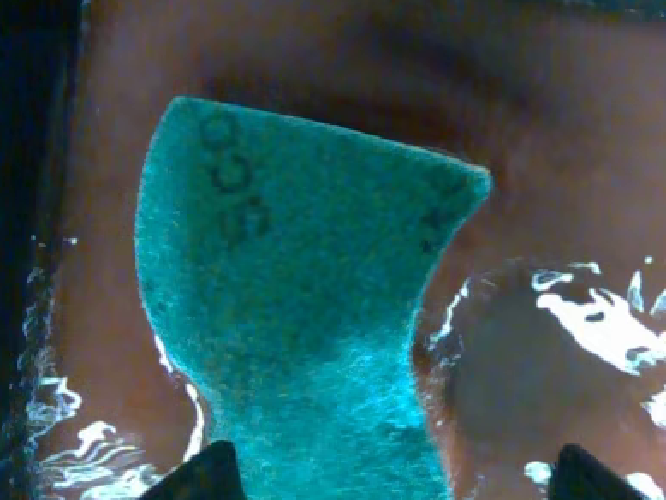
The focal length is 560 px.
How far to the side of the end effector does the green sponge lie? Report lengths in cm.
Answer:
Left 1.7 centimeters.
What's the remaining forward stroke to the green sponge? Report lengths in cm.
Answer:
2.8 centimeters.
